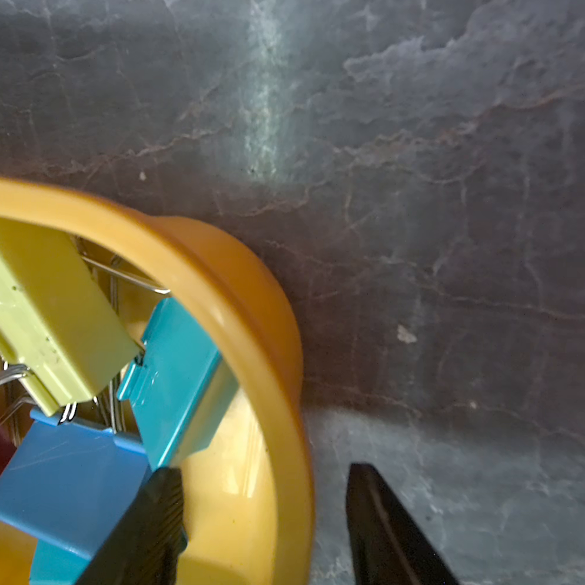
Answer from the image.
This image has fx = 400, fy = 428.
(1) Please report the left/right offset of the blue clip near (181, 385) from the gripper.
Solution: 2.2cm to the left, approximately.
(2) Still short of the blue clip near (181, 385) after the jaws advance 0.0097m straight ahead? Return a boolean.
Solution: True
